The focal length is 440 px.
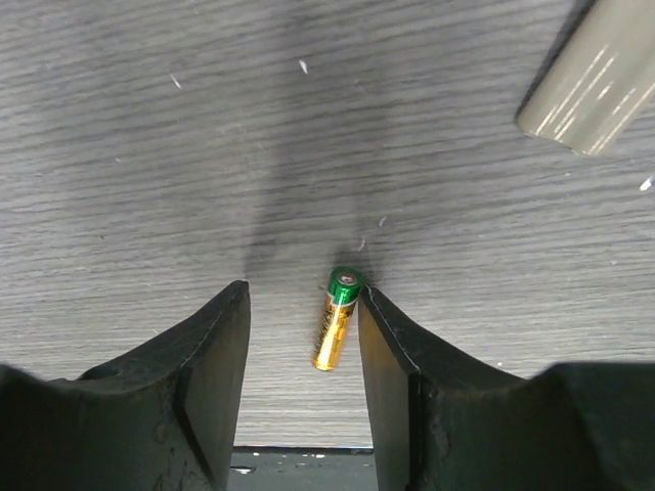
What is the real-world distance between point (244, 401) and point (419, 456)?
13.7 centimetres

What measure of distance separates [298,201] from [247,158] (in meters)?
0.020

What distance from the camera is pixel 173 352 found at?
3.44 inches

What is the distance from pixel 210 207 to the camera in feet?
0.453

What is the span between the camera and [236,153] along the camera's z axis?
126 millimetres

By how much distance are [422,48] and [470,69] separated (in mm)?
13

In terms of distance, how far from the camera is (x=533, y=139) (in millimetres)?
115

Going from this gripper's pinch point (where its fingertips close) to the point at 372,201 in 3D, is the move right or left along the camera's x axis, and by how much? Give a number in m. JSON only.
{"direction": "right", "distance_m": 0.021}

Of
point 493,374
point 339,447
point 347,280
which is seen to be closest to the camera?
point 493,374

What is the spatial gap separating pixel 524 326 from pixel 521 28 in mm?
96

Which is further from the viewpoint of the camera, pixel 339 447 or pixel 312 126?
pixel 339 447

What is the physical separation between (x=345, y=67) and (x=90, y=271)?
4.65 inches

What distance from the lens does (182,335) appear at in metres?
0.098

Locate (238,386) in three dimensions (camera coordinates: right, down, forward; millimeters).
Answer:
(-27, 44, 136)

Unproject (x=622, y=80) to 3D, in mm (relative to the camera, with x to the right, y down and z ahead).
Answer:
(68, -38, 103)

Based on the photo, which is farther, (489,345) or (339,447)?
(339,447)

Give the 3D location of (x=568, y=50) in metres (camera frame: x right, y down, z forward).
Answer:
(0.054, -0.044, 0.101)

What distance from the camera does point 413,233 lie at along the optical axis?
135 millimetres

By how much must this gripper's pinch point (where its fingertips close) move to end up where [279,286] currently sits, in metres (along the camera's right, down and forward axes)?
(-0.009, -0.003, 0.005)

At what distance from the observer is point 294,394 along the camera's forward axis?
0.189 metres

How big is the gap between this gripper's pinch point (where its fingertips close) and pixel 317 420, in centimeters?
7.9

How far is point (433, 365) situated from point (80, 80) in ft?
0.381

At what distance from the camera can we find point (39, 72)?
0.118 m

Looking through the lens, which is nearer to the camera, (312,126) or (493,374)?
(493,374)

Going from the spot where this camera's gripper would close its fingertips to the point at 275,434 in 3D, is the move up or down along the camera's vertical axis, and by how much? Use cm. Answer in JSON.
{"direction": "down", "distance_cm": 7.3}

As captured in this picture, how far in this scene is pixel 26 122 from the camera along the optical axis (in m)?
0.127

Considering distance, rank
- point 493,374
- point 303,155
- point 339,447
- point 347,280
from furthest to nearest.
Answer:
point 339,447 → point 347,280 → point 303,155 → point 493,374
